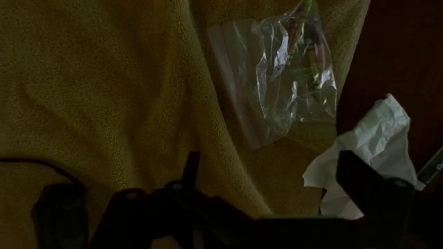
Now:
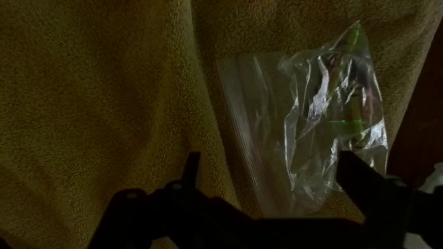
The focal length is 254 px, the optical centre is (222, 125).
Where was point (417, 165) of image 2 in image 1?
[361, 102]
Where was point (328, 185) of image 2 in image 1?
[291, 116]
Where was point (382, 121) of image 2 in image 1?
[330, 67]
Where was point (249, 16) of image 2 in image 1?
out of view
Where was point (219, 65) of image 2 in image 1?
[209, 31]
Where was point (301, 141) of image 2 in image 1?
[270, 84]
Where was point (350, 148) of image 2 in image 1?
[307, 88]
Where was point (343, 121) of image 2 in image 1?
[301, 68]
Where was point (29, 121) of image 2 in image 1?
[73, 80]
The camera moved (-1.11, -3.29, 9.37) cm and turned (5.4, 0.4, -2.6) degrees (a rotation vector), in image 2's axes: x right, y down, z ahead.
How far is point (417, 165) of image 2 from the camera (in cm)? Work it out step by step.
Match in image 1: (361, 102)
Lens distortion: small
Corrected for the turn = (361, 102) rotated by (-5.4, -0.4, 2.6) degrees = (359, 132)
Disparity in x = 359 − 417 = -58 px
Pixels from centre = 359 − 222 = 137 px
Depth = (focal length × move right − pixels from centre × move ahead) / disparity = (254 × (-1.11) − 137 × 9.37) / (-58) = (-281.94 − 1283.69) / (-58) = -1565.63 / (-58) = 27.0 cm
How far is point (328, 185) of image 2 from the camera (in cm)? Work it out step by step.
Match in image 1: (291, 116)
Lens distortion: small
Corrected for the turn = (291, 116) rotated by (-5.4, -0.4, 2.6) degrees = (289, 143)
Disparity in y = 143 − 185 = -42 px
Pixels from centre = 143 − 125 = 18 px
Depth = (focal length × move down − pixels from centre × move ahead) / disparity = (254 × (-3.29) − 18 × 9.37) / (-42) = (-835.66 − 168.66) / (-42) = -1004.32 / (-42) = 23.9 cm
